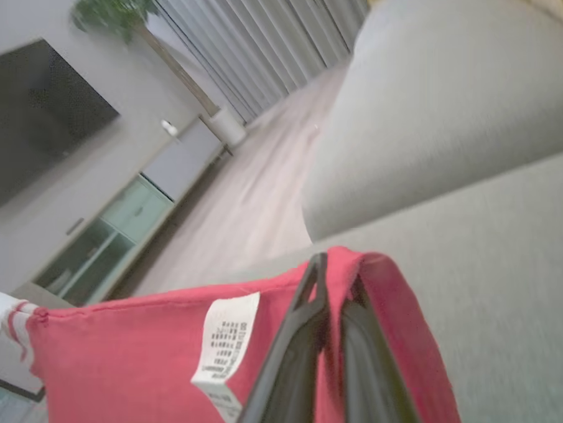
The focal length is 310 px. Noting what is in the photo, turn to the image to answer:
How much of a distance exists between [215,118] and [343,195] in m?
3.107

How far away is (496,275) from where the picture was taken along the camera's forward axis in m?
0.205

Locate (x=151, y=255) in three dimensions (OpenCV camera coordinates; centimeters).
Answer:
(-99.7, 34.3, 251.7)

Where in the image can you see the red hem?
[390, 313]

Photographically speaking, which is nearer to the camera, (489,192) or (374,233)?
(489,192)

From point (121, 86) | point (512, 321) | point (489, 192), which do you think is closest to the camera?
point (512, 321)

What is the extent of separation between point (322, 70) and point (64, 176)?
8.892 ft

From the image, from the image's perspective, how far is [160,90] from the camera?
3368 mm

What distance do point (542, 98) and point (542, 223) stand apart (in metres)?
0.271

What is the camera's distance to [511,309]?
7.04 inches

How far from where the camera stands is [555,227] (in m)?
0.202

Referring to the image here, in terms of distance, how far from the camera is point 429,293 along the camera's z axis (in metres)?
0.231

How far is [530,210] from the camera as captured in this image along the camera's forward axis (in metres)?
0.230

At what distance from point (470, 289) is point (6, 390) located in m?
2.465

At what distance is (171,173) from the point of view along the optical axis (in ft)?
8.743

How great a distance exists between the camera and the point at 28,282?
5.805 feet

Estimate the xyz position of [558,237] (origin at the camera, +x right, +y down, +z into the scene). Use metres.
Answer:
(0.203, 0.017, 0.194)

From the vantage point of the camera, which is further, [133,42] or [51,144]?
[133,42]
